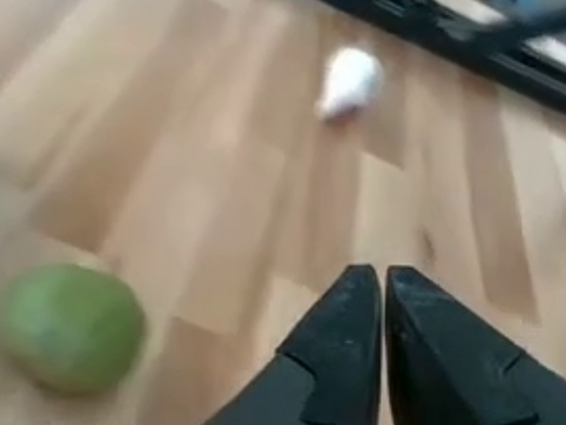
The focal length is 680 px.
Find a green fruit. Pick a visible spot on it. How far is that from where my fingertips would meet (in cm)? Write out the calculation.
Where the fingertips would meet: pixel (387, 301), depth ≈ 11.0 cm
Green fruit: pixel (70, 312), depth ≈ 26.0 cm
Ahead = object depth − fingertip depth = 26.0 − 11.0 = 15.0 cm
Right of the fingertips ≈ -10.7 cm
Down from the fingertips ≈ 3.1 cm
Total distance = √(ahead² + right² + down²) = √(15.0² + (-10.7)² + 3.1²) = 18.7 cm
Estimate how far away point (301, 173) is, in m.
0.444
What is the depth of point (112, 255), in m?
0.338
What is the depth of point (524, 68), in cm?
67.0
